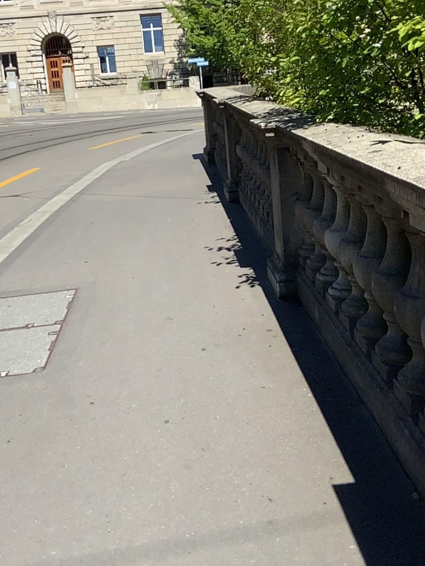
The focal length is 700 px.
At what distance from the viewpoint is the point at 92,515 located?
2.34m

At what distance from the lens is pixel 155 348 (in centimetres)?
368

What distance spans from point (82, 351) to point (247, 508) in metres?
1.67

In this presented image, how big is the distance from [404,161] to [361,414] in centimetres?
113

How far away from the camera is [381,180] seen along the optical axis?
2.24 metres

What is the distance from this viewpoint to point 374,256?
284cm

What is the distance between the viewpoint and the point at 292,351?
3.49m

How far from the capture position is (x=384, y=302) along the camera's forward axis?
254 cm

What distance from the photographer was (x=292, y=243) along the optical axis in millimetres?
4124

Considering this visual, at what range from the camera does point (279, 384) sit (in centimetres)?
317

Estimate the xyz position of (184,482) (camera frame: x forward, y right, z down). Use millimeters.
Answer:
(2477, -97, 690)

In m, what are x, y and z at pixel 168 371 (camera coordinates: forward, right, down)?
(3.40, -0.21, 0.42)

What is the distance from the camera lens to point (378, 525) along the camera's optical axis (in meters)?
2.17

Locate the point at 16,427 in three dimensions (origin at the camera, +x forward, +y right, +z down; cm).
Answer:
(298, -82, 60)
